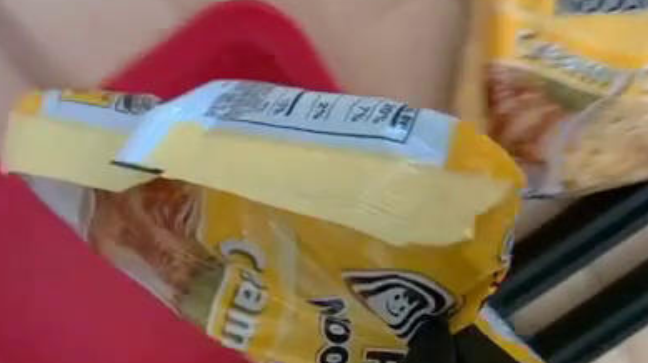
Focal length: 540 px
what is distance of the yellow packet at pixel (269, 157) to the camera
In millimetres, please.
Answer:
The camera is 92 mm from the yellow packet at pixel (269, 157).
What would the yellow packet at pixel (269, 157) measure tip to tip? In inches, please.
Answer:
Looks like 3.4 in.
